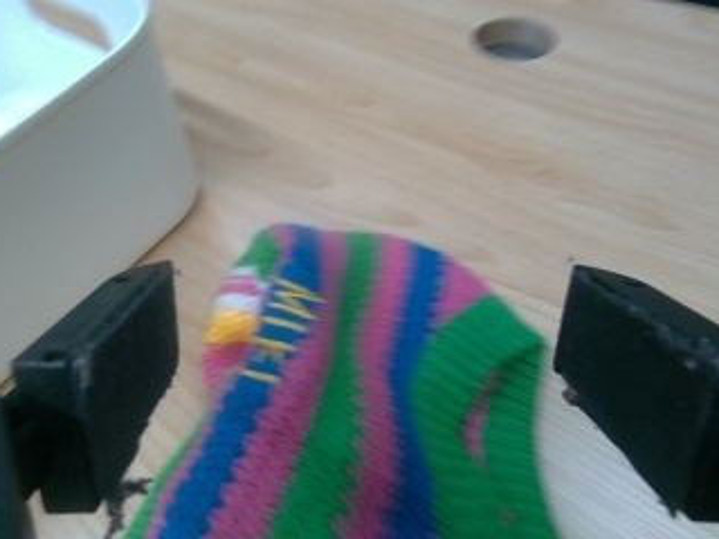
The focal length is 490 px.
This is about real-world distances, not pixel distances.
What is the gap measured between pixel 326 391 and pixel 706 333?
0.388 feet

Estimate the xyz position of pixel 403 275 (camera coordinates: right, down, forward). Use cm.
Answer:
(1.7, 0.2, 19.7)

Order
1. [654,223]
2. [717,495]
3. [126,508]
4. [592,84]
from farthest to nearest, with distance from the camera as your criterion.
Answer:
[592,84] → [654,223] → [126,508] → [717,495]

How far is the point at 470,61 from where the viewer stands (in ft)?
1.01

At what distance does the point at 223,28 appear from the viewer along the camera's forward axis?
345 mm

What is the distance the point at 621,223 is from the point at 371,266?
0.392 ft

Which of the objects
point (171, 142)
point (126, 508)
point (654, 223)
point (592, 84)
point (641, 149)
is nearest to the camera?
point (126, 508)

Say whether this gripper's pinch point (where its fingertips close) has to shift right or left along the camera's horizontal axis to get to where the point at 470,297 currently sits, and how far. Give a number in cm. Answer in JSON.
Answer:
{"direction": "right", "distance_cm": 4.3}

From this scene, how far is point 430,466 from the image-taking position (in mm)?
158

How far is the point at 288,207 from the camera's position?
24.2 centimetres

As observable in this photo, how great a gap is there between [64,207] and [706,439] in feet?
0.62

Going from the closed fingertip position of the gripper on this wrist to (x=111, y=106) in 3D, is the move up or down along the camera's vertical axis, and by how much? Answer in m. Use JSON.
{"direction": "up", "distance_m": 0.067}

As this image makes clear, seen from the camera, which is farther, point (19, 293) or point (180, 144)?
point (180, 144)

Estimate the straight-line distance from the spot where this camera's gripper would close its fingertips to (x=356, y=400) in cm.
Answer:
6.5

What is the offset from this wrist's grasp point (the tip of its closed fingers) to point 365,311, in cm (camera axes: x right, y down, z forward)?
(0.3, 0.7, 7.5)

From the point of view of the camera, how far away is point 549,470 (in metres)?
0.17

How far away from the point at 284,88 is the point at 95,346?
0.27 meters

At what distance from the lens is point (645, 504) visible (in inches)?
6.49

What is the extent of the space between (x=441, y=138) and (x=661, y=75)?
0.14m

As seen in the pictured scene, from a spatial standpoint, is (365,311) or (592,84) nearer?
(365,311)

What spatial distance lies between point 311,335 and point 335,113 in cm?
15.6

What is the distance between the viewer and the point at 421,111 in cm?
28.3

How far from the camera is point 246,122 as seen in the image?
282 mm

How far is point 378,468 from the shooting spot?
0.506 ft

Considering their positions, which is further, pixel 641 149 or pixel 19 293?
pixel 641 149

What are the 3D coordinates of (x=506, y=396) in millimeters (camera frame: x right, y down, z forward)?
(51, 45, 176)

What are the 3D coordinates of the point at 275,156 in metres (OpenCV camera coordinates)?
(-0.047, -0.062, 0.264)
